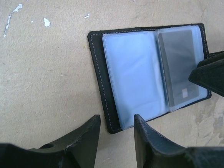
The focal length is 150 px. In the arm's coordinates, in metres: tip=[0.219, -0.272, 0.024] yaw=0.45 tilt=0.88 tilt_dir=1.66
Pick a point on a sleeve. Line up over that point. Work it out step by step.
Sleeve: at (180, 68)
Spot straight below the gripper: (114, 117)
Error right in the picture ≈ 0.079 m
Error up in the picture ≈ 0.053 m
Picture right, in the arm's axes = (cos(yaw), sin(yaw)) = (cos(0.45), sin(0.45)) = (0.900, 0.435)
Picture up, in the arm's axes = (-sin(yaw), cos(yaw)) = (-0.435, 0.900)
Move = error right × picture right + error up × picture up = 0.079 × (0.900, 0.435) + 0.053 × (-0.435, 0.900) = (0.048, 0.082) m
Goal = tip + move = (0.219, -0.272) + (0.048, 0.082) = (0.267, -0.190) m
Distance to move = √(0.048² + 0.082²) = 0.095 m
Lined up to begin with (within 0.02 m)? 0.095 ≥ 0.02, so no
